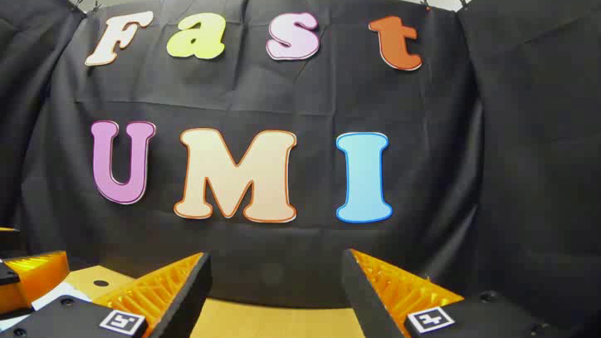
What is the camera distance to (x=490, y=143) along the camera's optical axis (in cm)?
83.7

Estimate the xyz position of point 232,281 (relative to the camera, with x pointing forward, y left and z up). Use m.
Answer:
(0.780, 0.213, -0.427)

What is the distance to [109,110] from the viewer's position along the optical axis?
81.2cm

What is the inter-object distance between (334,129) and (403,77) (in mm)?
371

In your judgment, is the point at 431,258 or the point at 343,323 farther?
the point at 431,258

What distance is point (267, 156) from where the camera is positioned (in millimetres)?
839

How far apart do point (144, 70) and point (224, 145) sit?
523 mm

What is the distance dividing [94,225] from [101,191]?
164 millimetres

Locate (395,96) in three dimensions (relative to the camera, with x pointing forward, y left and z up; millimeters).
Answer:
(897, -354, 290)

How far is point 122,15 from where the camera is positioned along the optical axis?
36.12 inches

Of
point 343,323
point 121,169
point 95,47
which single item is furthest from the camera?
point 95,47

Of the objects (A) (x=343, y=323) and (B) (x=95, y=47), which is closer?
(A) (x=343, y=323)

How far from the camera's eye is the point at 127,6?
929mm

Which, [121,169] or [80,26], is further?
[80,26]

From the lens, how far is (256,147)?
84.1 cm

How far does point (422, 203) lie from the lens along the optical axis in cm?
83.2

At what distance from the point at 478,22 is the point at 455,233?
103.1 cm

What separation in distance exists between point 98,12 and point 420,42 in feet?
5.642

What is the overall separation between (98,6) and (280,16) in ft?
3.891

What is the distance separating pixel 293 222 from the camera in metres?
0.806

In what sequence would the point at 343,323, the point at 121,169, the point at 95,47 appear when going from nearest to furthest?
1. the point at 343,323
2. the point at 121,169
3. the point at 95,47

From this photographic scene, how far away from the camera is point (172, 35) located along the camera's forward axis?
2.972 feet

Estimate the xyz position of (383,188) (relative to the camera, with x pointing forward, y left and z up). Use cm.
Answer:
(83.9, -27.0, -7.8)
